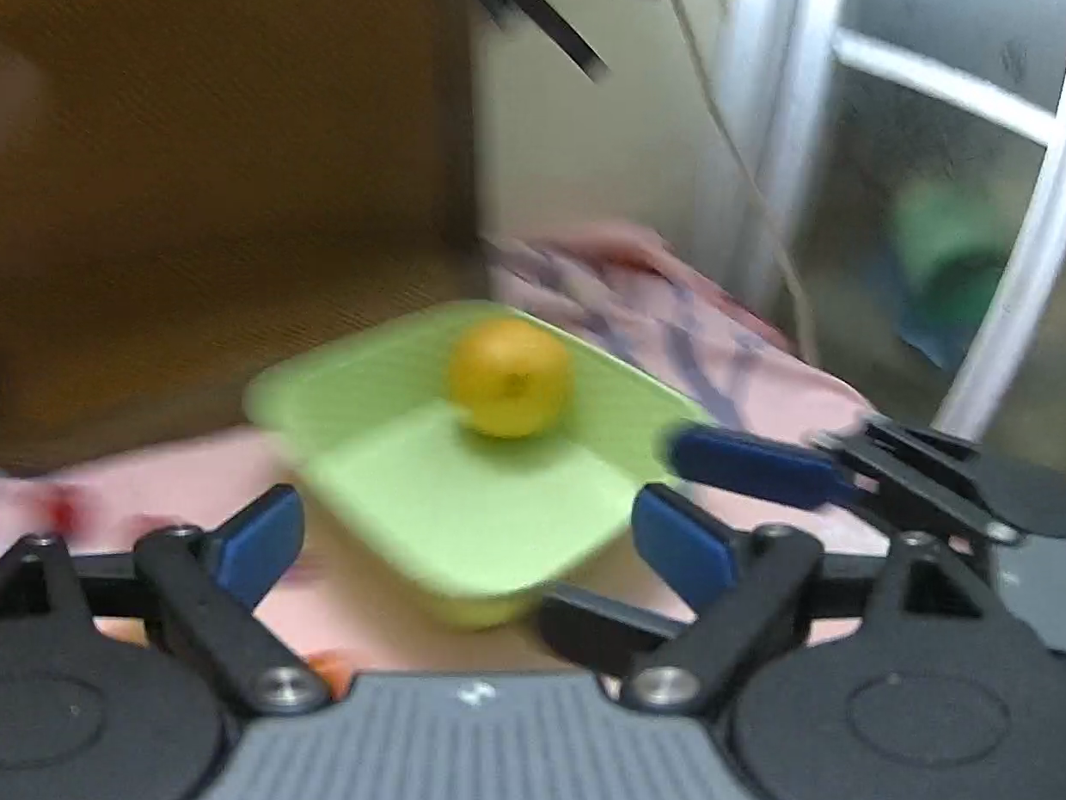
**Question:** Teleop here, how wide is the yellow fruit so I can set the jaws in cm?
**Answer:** 6.8

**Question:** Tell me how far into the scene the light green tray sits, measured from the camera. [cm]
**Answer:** 31.8

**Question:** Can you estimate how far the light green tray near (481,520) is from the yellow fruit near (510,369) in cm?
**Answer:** 8.0

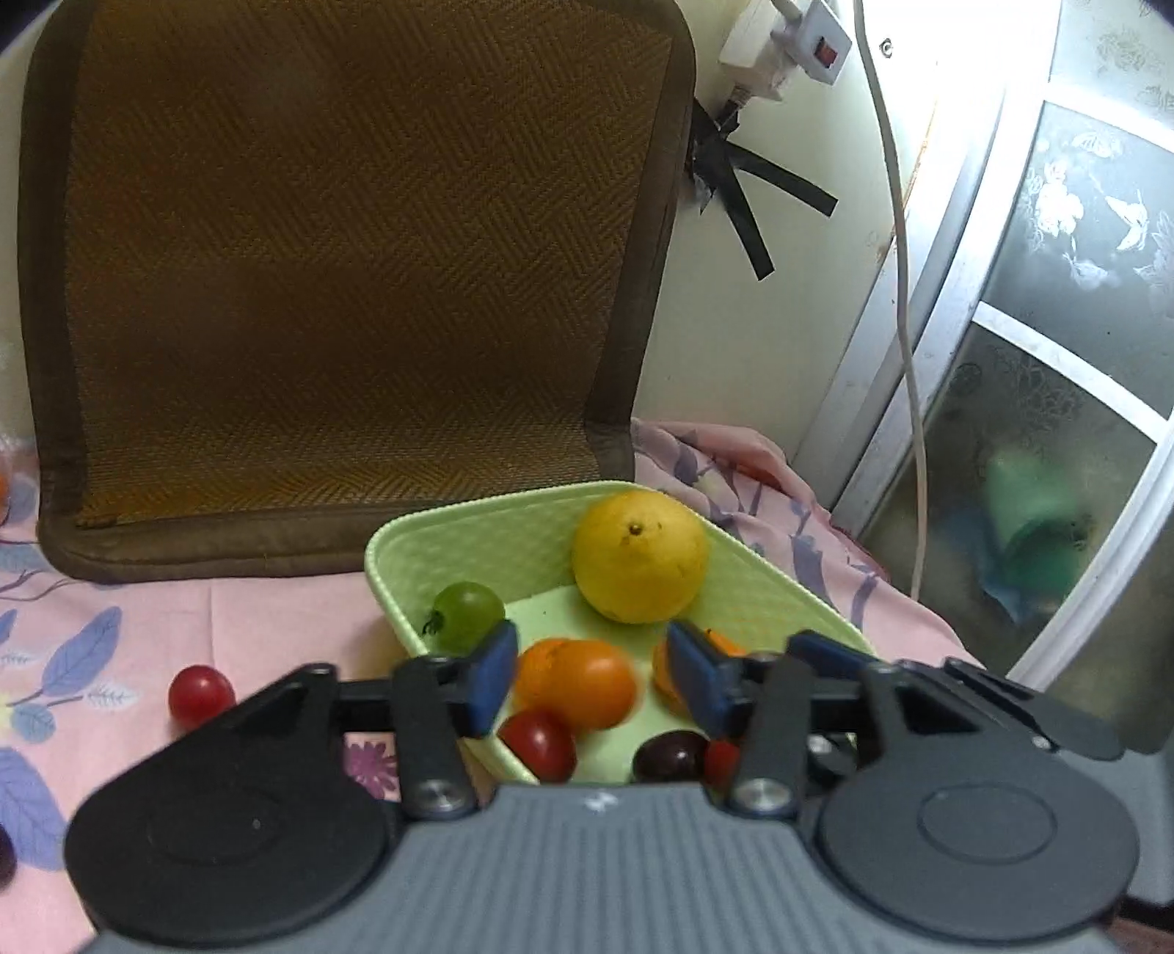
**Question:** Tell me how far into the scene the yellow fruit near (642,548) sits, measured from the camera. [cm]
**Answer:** 23.4

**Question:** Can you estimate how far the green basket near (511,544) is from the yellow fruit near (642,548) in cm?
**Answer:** 6.1

